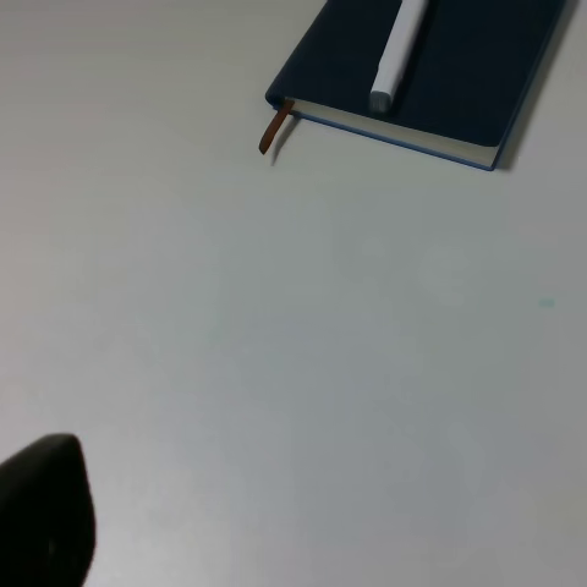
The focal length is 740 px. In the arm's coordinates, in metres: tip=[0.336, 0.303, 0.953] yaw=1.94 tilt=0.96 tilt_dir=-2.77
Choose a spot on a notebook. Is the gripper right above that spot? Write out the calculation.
Notebook: at (477, 51)
Going straight down, the gripper lands: below the picture
Error right in the picture ≈ 0.070 m
Error up in the picture ≈ 0.351 m
Picture right, in the arm's axes = (cos(yaw), sin(yaw)) = (cos(1.94), sin(1.94)) = (-0.361, 0.933)
Picture up, in the arm's axes = (-sin(yaw), cos(yaw)) = (-0.933, -0.361)
Move = error right × picture right + error up × picture up = 0.070 × (-0.361, 0.933) + 0.351 × (-0.933, -0.361) = (-0.353, -0.061) m
New position = tip + move = (0.336, 0.303) + (-0.353, -0.061) = (-0.017, 0.242) m
Length of the move = √((-0.353)² + (-0.061)²) = 0.358 m
Lined up (within 0.02 m)? 0.358 ≥ 0.02, so no
